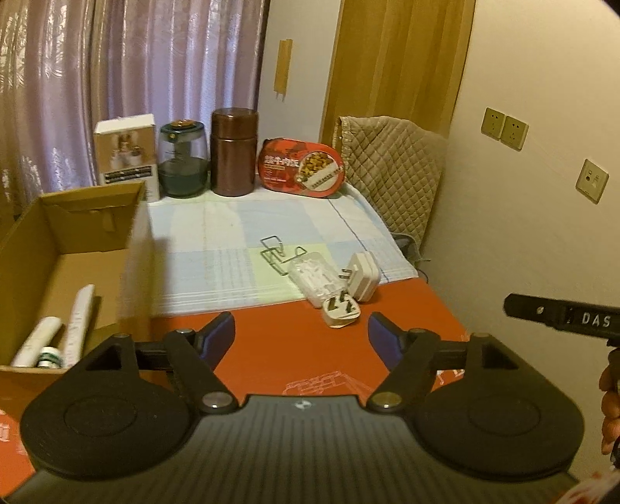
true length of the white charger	3.1 in
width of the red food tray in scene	5.2 in
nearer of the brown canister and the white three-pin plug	the white three-pin plug
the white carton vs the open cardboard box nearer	the open cardboard box
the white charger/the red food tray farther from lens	the red food tray
